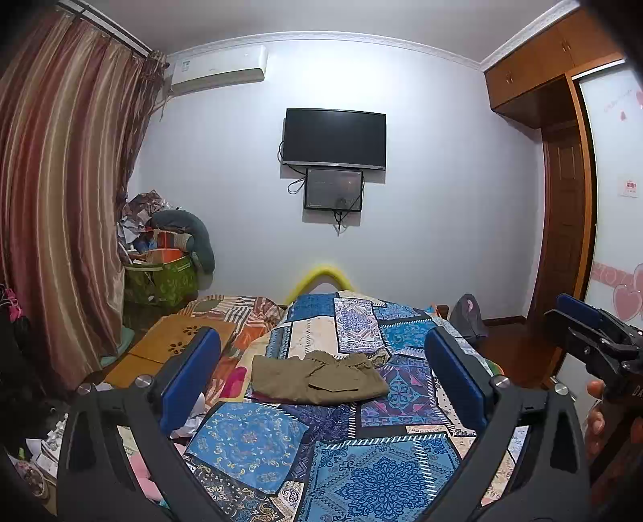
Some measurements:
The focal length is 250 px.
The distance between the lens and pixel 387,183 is 173 centimetres.
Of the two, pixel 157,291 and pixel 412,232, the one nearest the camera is pixel 157,291.
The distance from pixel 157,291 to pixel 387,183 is 181 centimetres.
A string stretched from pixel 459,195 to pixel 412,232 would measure 53 centimetres.
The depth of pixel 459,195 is 174 centimetres.
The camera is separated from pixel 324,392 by 51 centimetres.
